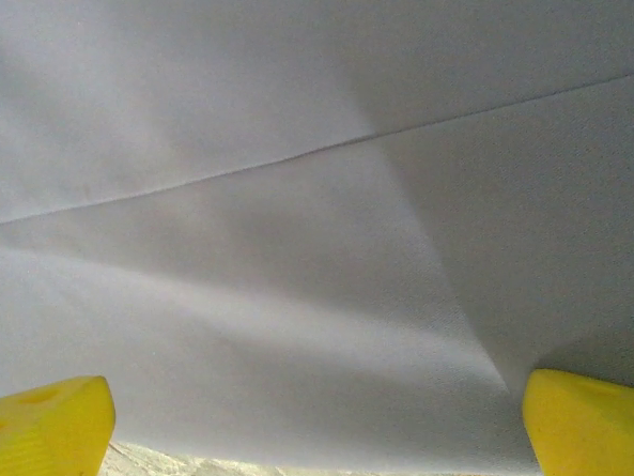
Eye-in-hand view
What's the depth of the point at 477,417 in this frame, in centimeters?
10.6 centimeters.
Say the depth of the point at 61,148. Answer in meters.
0.175 meters.
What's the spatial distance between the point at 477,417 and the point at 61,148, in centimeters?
18.4 centimeters.
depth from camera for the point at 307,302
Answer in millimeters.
125 millimeters.
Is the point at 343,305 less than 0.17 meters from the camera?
Yes.
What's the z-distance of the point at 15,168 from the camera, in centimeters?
19.9 centimeters.
